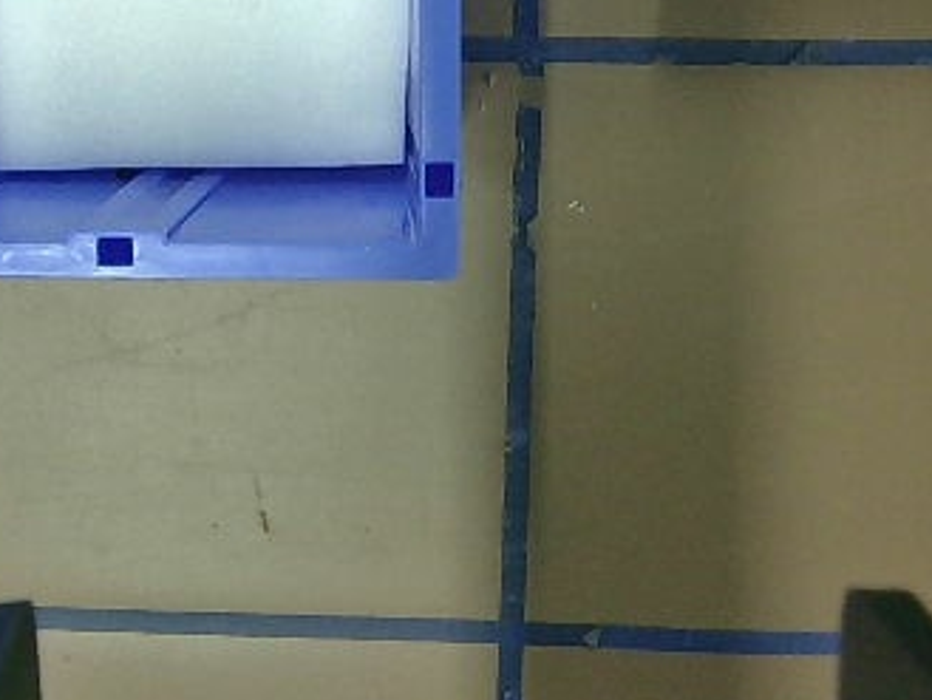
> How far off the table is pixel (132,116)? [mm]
Its height is 37 millimeters.
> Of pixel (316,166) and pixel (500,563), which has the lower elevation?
It's pixel (500,563).
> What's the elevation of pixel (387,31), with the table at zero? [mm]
It's 34 millimeters up.
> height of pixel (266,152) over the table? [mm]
It's 37 millimeters up.
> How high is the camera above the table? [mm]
It's 516 millimeters up.
